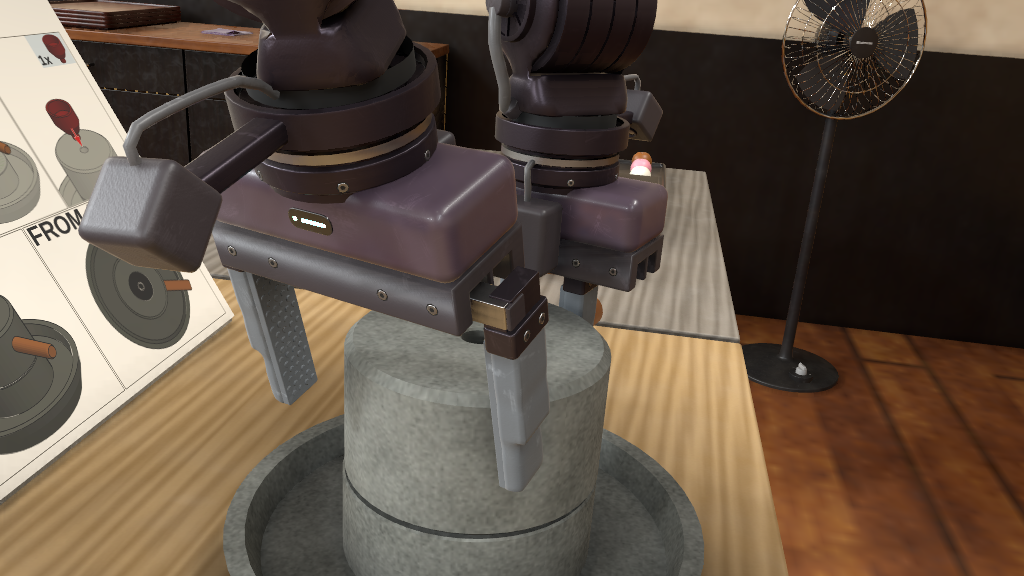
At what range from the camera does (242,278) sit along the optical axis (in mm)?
358

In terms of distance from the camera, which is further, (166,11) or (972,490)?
(166,11)

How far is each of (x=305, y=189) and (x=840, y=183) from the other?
2.875 m

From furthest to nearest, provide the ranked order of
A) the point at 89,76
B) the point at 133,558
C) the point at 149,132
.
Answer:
the point at 149,132, the point at 89,76, the point at 133,558

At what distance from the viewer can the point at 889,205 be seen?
113.70 inches

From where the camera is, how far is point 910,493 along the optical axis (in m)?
2.086

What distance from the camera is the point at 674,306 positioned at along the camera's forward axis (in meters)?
0.878

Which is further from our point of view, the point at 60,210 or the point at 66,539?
the point at 60,210

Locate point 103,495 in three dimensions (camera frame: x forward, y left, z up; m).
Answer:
(0.524, 0.246, -0.125)

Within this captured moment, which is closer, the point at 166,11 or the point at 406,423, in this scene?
the point at 406,423

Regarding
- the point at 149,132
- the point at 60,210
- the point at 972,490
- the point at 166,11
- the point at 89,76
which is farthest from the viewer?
the point at 166,11

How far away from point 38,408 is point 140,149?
2.404 meters

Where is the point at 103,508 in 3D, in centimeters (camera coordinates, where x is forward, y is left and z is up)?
(51.2, 24.1, -13.0)

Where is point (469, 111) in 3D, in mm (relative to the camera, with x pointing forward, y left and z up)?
(3009, 147, 612)

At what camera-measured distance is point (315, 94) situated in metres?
0.262

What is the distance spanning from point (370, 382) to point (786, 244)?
9.185 ft

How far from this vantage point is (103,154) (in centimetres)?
69.4

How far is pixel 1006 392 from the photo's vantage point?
2.647 metres

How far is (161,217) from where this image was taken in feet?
0.707

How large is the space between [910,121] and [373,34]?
9.454 feet

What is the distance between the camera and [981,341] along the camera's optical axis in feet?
9.822

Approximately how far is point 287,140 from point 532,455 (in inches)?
6.10

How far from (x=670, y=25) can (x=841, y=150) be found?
0.696 meters
